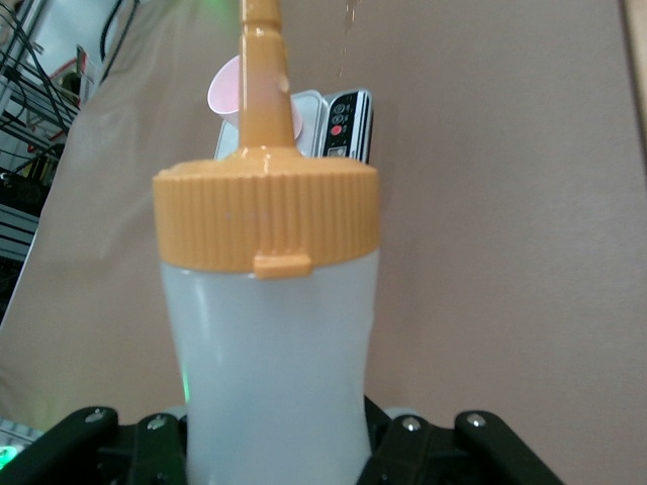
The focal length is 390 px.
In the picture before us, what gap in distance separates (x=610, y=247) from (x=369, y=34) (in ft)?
1.207

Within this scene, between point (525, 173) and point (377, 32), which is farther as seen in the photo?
point (377, 32)

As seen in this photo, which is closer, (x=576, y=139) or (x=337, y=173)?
(x=337, y=173)

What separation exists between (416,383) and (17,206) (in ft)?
4.868

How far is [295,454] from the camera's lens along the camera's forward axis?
0.090 m

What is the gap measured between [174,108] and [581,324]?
2.046ft

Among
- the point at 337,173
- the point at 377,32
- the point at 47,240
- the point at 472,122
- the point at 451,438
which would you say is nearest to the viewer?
the point at 337,173

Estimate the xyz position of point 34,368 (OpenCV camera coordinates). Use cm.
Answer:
(-43.2, 18.4, 57.5)

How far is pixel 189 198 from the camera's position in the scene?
7.5cm

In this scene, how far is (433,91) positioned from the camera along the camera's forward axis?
1.379 feet

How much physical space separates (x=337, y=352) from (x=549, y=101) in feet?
0.980

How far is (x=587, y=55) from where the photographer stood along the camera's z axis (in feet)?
1.173

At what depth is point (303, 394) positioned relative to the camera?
88 mm

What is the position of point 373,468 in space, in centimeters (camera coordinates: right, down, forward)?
(1.1, 5.0, 8.7)

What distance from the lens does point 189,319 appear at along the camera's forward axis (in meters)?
0.084

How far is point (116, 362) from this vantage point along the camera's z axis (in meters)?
0.500

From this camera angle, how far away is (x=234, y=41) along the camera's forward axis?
620 millimetres

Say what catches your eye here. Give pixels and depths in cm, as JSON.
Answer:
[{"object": "sauce", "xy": [272, 323], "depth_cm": 8.0}, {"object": "pink cup", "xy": [223, 93], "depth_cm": 38.6}]
